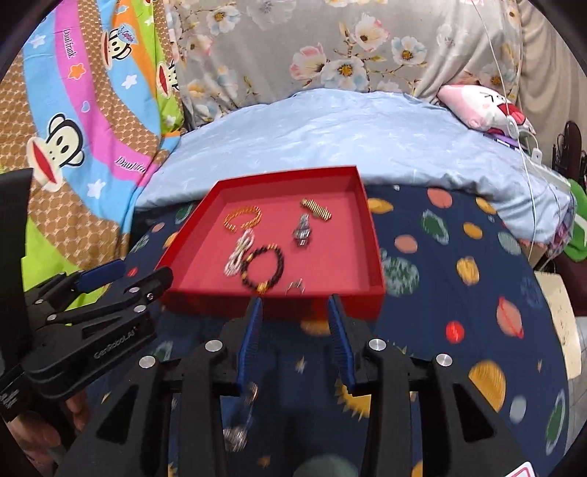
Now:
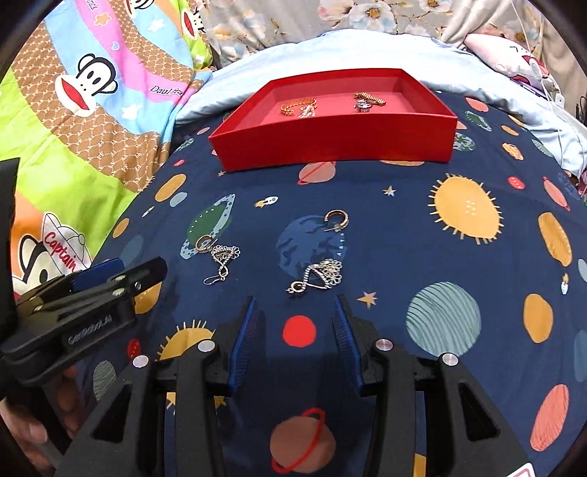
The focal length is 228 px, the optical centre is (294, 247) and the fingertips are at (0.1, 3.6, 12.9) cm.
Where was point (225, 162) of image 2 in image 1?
[164, 305]
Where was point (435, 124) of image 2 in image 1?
[360, 299]
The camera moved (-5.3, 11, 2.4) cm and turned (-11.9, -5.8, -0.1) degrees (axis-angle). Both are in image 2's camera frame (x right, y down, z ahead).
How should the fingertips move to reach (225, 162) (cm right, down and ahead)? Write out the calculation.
In image 1: (164, 305)
Lens distortion: too large to triangulate
Depth by eye ≈ 22.9 cm
Right of the camera ≈ -7.6 cm
Down from the camera ≈ -9.3 cm
From the fingertips = (right, down, depth) − fingertips = (-7.6, -9.3, 22.9) − (0.1, 3.6, 12.9) = (-7.7, -12.9, 10.0) cm
Between the fingers? no
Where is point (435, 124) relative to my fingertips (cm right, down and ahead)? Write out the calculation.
In image 1: (360, 299)
Lens distortion: too large to triangulate
Depth by eye ≈ 14.6 cm
Right of the camera ≈ 12.0 cm
Down from the camera ≈ -10.5 cm
From the fingertips = (right, down, depth) − fingertips = (12.0, -10.5, 14.6) − (0.1, 3.6, 12.9) = (11.9, -14.1, 1.7) cm
Between the fingers? no
